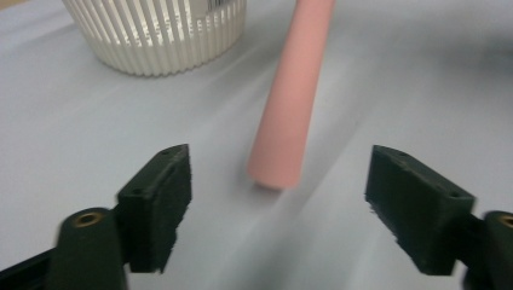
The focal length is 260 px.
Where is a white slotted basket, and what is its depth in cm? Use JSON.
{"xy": [154, 38], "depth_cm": 19.0}
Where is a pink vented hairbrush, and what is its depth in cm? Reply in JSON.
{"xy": [275, 163], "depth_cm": 14.0}
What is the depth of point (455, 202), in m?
0.066
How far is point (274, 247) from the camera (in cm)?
14.5
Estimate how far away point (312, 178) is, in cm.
17.2
